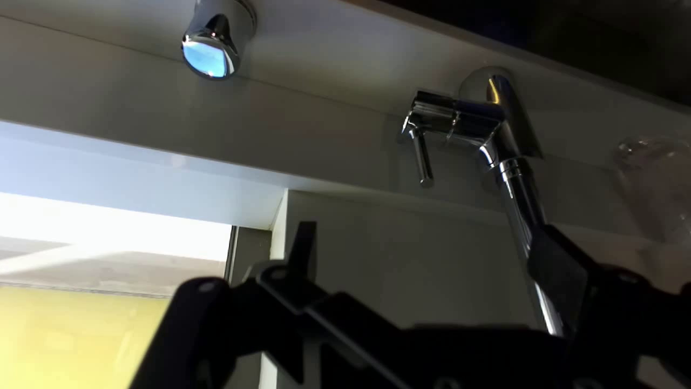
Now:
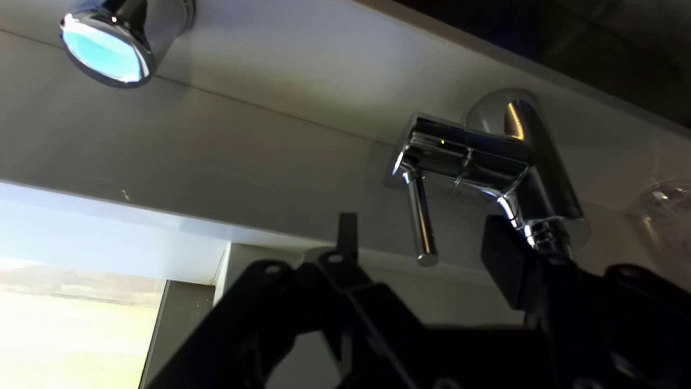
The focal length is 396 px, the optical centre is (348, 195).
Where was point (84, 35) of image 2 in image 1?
[192, 48]
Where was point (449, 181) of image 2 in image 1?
[443, 136]
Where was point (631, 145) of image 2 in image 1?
[594, 107]
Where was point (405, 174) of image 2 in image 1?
[410, 131]
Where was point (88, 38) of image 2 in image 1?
[194, 49]
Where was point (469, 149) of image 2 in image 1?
[457, 112]
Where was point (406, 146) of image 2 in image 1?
[410, 112]
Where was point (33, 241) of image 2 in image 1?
[150, 194]
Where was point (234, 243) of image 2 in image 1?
[290, 190]
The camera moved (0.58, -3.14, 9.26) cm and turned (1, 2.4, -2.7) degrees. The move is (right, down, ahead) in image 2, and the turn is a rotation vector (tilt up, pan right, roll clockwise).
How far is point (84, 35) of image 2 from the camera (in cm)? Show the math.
Same point in image 1: (192, 48)
Lens distortion: small
With the camera's turn undone = (192, 48) rotated by (-1, -2.4, 2.7) degrees = (181, 46)
Shift in x = 181 - 84 = 97 px
Pixels from centre = 181 - 348 = -167 px
Depth = (focal length * move right - pixels from centre * move ahead) / shift = (396 * 0.58 - (-167) * 9.26) / 97 = (229.68 - (-1546.42)) / 97 = 1776.1 / 97 = 18.3 cm
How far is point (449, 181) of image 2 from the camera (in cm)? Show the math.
Same point in image 1: (443, 136)
Lens distortion: small
With the camera's turn undone = (443, 136) rotated by (-1, -2.4, 2.7) degrees = (428, 148)
Shift in y = 148 - 181 = -33 px
Pixels from centre = 148 - 195 = -47 px
Depth = (focal length * move down - pixels from centre * move ahead) / shift = (396 * (-3.14) - (-47) * 9.26) / (-33) = (-1243.44 - (-435.22)) / (-33) = -808.22 / (-33) = 24.5 cm
